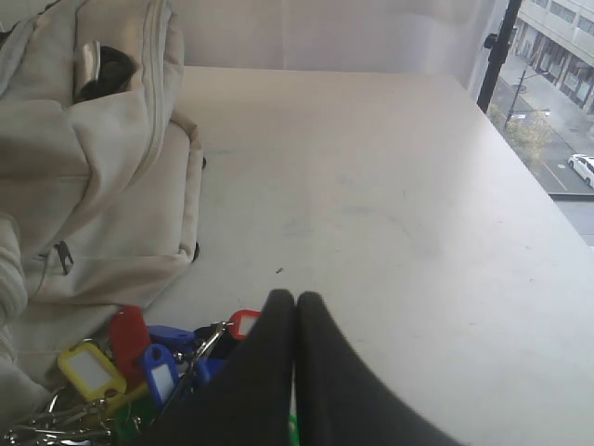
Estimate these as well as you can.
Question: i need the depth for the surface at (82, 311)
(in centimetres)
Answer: About 29.8 cm.

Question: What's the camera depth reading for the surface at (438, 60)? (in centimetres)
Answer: About 75.8 cm.

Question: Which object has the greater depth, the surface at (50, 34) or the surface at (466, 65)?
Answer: The surface at (466, 65).

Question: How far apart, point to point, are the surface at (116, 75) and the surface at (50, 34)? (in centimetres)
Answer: About 5.4 cm.

